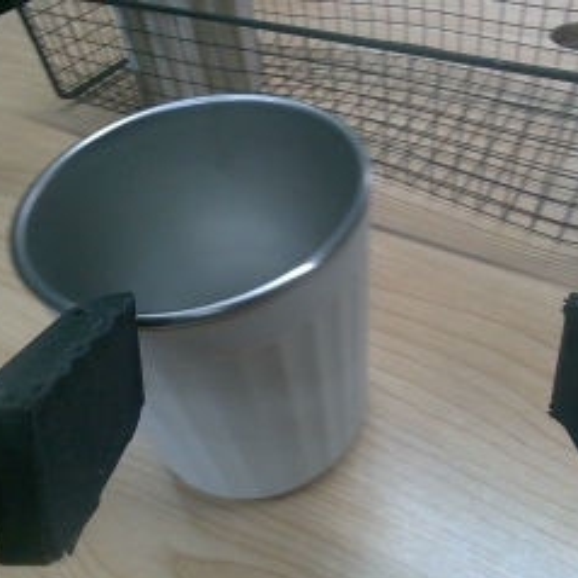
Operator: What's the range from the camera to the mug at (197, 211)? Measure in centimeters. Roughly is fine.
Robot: The mug at (197, 211) appears at a camera distance of 17 cm.
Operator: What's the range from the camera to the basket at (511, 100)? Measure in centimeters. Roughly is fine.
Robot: The basket at (511, 100) appears at a camera distance of 32 cm.
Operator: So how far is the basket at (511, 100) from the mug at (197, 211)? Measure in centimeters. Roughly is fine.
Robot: Straight-line distance, the basket at (511, 100) to the mug at (197, 211): 24 cm.
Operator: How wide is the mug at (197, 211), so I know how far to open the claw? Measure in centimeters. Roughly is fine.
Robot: The width across the mug at (197, 211) works out to 8 cm.
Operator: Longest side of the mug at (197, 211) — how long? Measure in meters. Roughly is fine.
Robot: From one end to the other, the mug at (197, 211) is roughly 0.12 m.
